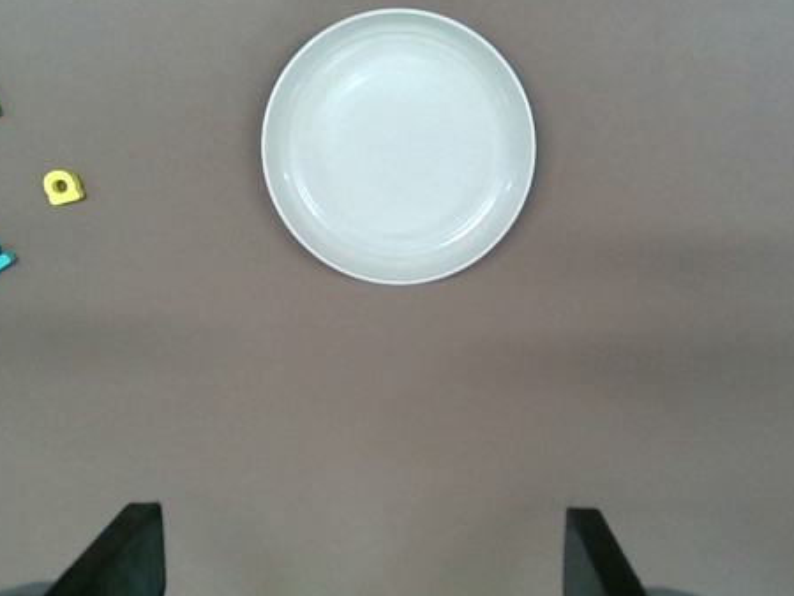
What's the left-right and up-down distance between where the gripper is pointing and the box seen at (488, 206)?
No box in this image.
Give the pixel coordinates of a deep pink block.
Not in the image.
